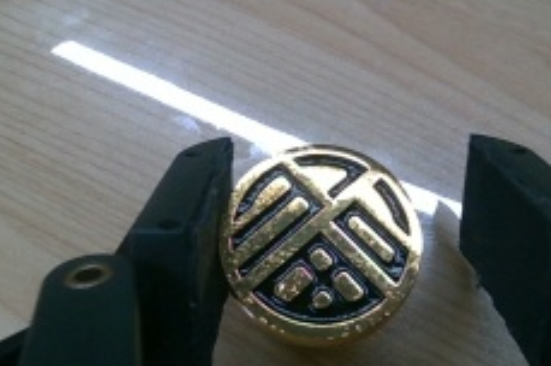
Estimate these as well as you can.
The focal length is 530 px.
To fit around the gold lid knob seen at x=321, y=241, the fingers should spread 3.0 cm.
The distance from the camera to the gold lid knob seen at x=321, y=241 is 8.2 cm.
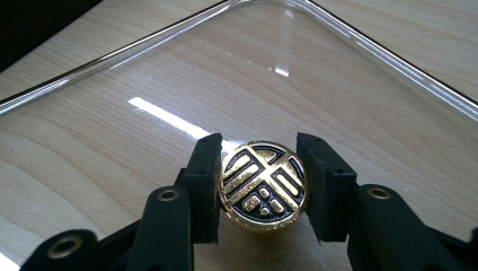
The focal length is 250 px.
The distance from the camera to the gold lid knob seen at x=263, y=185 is 7.7 cm.
